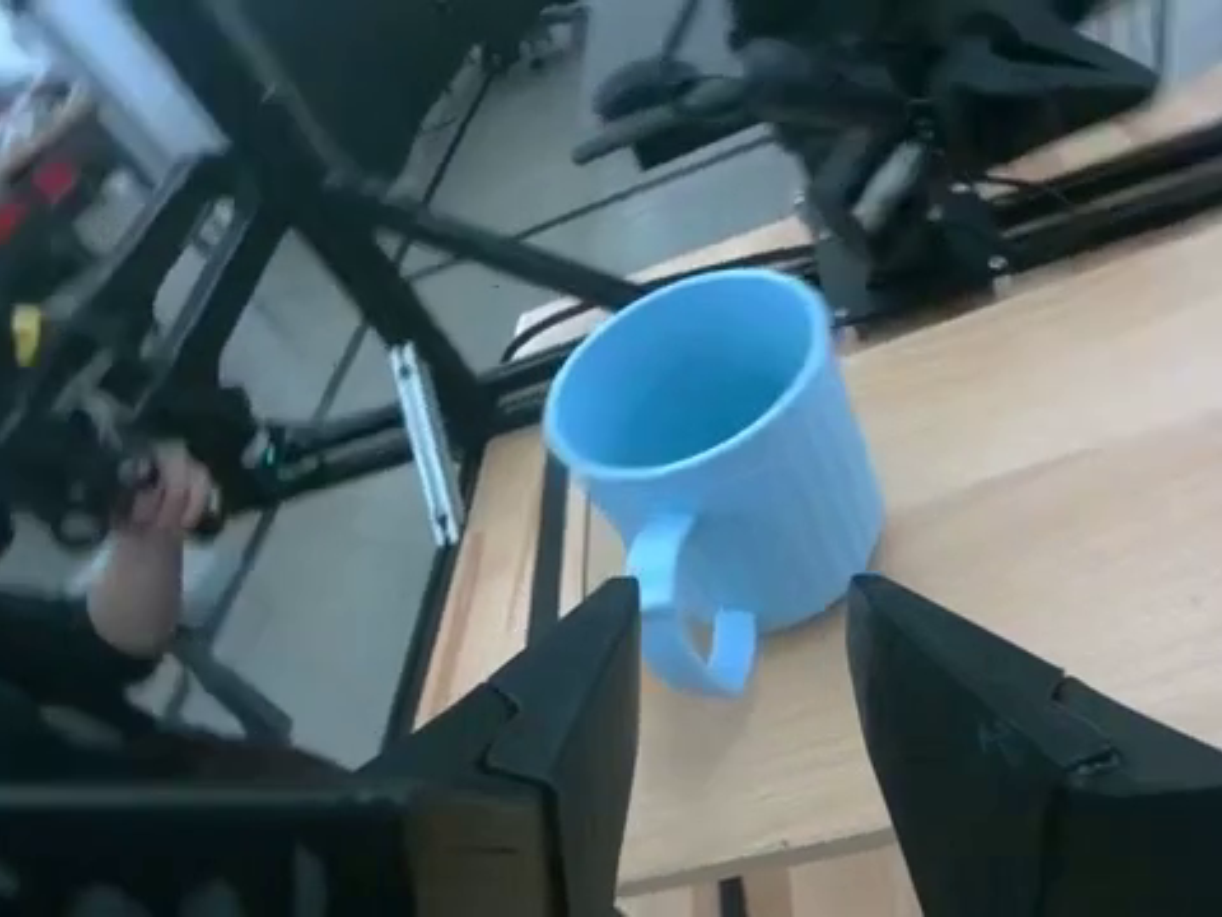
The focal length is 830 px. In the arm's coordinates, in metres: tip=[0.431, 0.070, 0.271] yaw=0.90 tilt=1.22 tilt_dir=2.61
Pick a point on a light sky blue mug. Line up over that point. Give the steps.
Light sky blue mug: at (658, 436)
Spot straight below the gripper: below the picture
Gap right in the picture ≈ -0.047 m
Gap up in the picture ≈ 0.146 m
Picture right, in the arm's axes = (cos(yaw), sin(yaw)) = (cos(0.90), sin(0.90)) = (0.622, 0.783)
Picture up, in the arm's axes = (-sin(yaw), cos(yaw)) = (-0.783, 0.622)
Move = gap right · picture right + gap up · picture up = -0.047 · (0.622, 0.783) + 0.146 · (-0.783, 0.622) = (-0.144, 0.054) m
Target = tip + move = (0.431, 0.070) + (-0.144, 0.054) = (0.287, 0.124) m
Distance to move = √((-0.144)² + 0.054²) = 0.154 m
Lined up before moving (within 0.02 m)? 0.154 ≥ 0.02, so no
